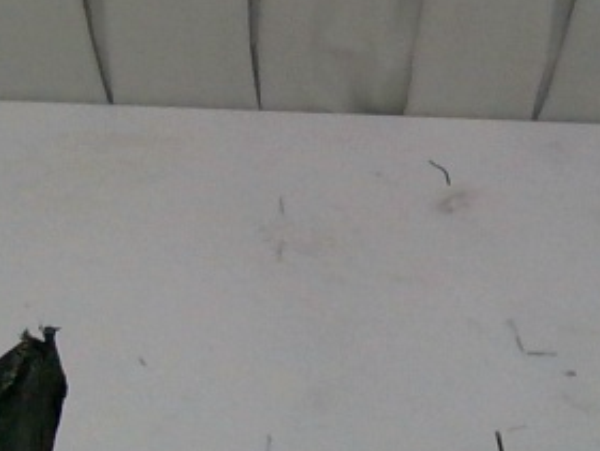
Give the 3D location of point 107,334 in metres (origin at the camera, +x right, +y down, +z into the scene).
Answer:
(-0.107, 0.060, 0.484)

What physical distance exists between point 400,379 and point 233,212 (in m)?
0.18

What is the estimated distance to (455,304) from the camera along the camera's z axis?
51.0 centimetres

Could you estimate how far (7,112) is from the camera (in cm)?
69.1

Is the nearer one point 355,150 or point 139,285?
point 139,285

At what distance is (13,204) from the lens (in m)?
0.59

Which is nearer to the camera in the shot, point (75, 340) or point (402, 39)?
point (75, 340)

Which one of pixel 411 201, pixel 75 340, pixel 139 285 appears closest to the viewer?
pixel 75 340

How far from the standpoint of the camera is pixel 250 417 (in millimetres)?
435

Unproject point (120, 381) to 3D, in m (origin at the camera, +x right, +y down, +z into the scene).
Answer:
(-0.094, 0.081, 0.454)

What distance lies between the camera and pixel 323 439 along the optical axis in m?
0.42

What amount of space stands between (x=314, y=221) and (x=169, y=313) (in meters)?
0.13

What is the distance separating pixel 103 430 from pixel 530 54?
1.387 feet

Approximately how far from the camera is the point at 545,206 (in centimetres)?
59.8

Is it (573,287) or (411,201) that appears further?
(411,201)

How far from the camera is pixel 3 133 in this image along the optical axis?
2.180 ft

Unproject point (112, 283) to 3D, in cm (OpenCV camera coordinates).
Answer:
(-11.3, 3.4, 52.1)

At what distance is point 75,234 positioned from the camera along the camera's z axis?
56.1 cm

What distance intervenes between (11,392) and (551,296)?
46.9 centimetres

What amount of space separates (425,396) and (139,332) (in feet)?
0.53

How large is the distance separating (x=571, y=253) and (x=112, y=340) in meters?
0.29

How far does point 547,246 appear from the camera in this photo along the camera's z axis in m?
0.56

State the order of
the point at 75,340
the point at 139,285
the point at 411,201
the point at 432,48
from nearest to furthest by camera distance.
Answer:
the point at 75,340 → the point at 139,285 → the point at 411,201 → the point at 432,48
